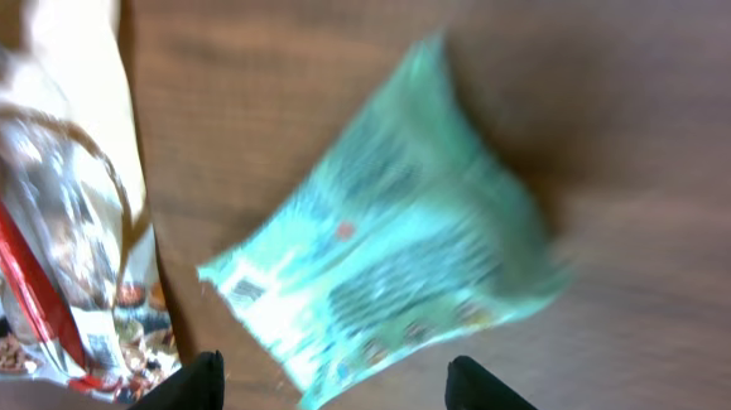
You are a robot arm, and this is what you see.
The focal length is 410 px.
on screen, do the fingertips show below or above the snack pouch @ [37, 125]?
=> below
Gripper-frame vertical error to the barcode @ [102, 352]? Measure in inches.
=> 2.8 down
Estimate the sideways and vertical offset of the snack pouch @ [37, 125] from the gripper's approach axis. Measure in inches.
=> 4.9 left, then 1.5 up
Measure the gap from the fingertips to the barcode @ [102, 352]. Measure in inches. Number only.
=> 6.4
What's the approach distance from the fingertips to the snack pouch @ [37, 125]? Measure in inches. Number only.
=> 3.8
